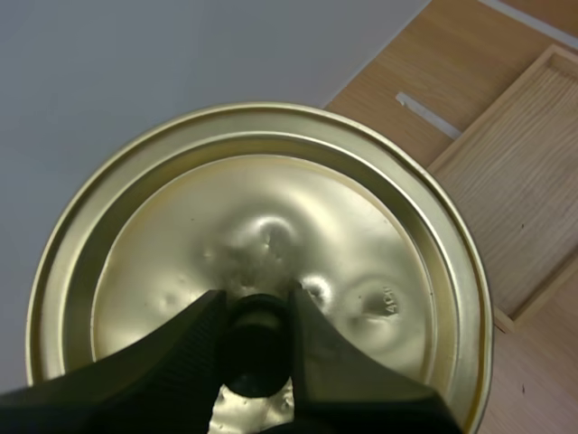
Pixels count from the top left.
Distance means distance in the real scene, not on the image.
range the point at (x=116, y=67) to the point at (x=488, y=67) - 38.8 cm
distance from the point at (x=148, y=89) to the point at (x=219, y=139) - 14.7 cm
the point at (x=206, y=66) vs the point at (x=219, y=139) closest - the point at (x=219, y=139)
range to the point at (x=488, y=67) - 40.0 cm
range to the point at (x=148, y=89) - 24.3 cm
